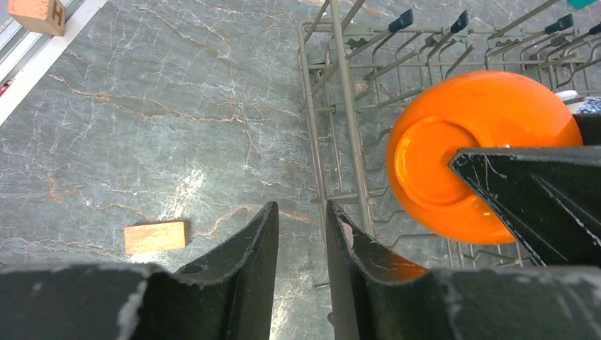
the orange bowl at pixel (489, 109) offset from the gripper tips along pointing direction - 5 centimetres.
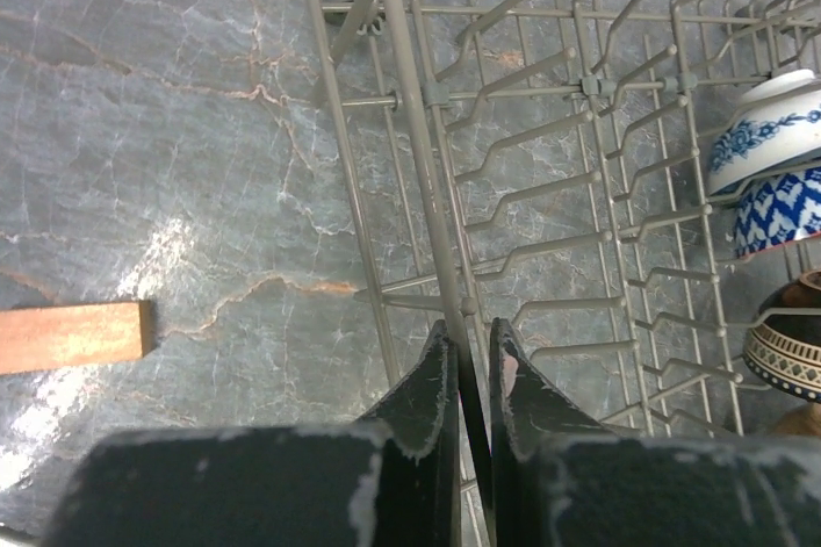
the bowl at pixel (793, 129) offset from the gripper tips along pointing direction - 17 centimetres.
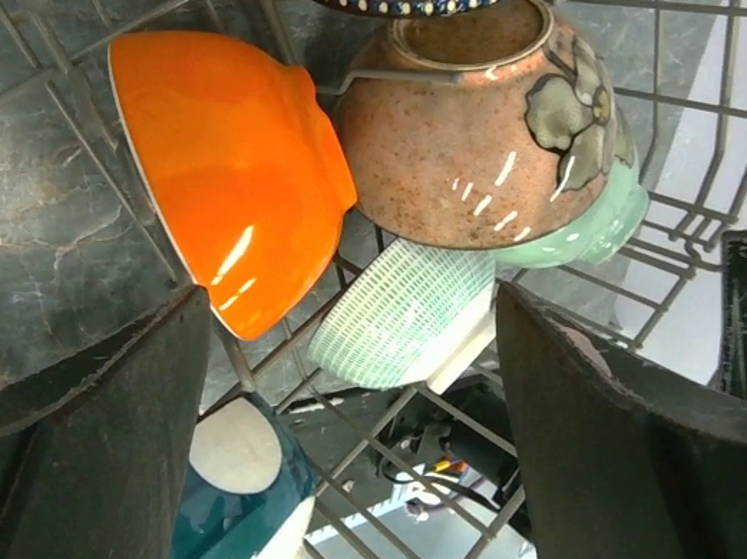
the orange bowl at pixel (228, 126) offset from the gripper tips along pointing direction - 6 centimetres.
